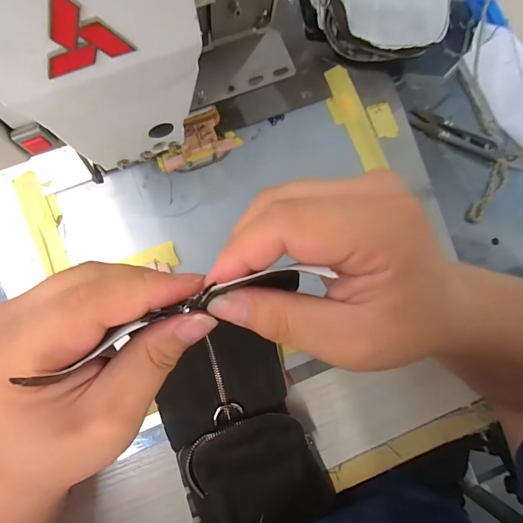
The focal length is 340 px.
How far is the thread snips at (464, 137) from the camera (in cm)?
36.1
